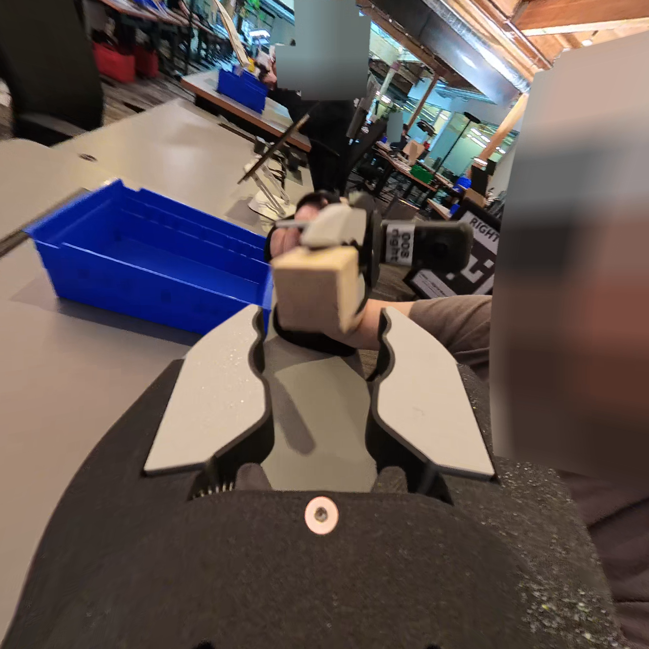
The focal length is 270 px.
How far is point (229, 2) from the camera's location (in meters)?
4.76

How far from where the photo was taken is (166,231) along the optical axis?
0.50 m

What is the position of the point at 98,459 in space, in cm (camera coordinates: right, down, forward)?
(-5.1, 3.0, 6.1)

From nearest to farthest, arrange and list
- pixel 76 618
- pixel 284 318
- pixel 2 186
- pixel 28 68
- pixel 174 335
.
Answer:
pixel 76 618, pixel 284 318, pixel 174 335, pixel 2 186, pixel 28 68

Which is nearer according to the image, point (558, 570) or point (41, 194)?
point (558, 570)

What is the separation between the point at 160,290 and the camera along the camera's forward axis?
14.11 inches

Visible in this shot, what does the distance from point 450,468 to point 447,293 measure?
88.5cm

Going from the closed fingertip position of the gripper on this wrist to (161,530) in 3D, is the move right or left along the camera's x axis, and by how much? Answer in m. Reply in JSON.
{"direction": "left", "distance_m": 0.027}

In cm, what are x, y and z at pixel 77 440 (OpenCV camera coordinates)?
(-25.0, 11.8, 27.5)

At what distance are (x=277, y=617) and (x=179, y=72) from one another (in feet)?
22.41

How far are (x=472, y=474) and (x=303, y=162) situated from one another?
1.87m

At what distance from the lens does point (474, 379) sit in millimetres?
86

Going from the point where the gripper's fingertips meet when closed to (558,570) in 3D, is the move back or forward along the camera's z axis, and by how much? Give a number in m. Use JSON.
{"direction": "back", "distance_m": 0.098}

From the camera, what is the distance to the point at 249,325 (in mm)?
109

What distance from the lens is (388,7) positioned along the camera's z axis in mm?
4247

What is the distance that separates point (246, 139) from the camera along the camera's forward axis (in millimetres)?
1500

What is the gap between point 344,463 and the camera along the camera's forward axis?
0.39 m

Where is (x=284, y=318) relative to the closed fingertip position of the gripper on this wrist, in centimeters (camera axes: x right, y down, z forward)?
(-2.2, 0.5, 1.3)

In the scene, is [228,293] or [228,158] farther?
[228,158]

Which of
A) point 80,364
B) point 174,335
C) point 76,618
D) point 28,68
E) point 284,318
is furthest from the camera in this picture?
point 28,68

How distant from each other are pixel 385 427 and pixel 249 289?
1.737ft

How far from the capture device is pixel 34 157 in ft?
1.81

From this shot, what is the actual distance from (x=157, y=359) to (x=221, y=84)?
76.66 inches

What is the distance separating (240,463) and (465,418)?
60 millimetres

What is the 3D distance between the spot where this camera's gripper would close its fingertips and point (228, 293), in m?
0.42

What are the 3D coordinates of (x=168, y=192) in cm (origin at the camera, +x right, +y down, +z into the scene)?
(-42.7, -36.1, 74.6)

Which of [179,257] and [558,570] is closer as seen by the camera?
[558,570]
